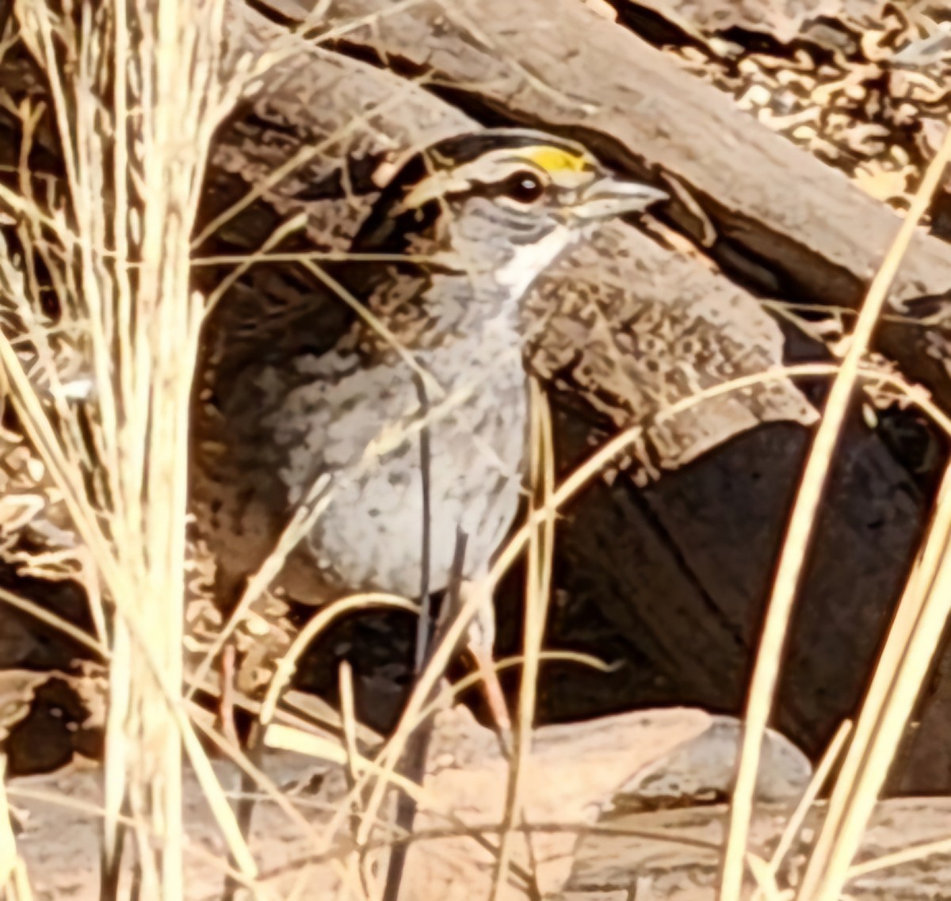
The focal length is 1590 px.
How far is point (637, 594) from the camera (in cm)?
22.0
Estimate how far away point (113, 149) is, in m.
0.204
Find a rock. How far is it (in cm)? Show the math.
Location: (715, 772)
Opposite edges: (616, 795), (807, 758)
Apparent span = sqrt((807 - 616)^2 + (795 - 758)^2) = 195 px
Physical span ≈ 2.6 cm
Distance = focal length * physical span / apparent span = 1590 * 2.6 / 195 = 21.2 cm
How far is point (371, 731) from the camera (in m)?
0.211
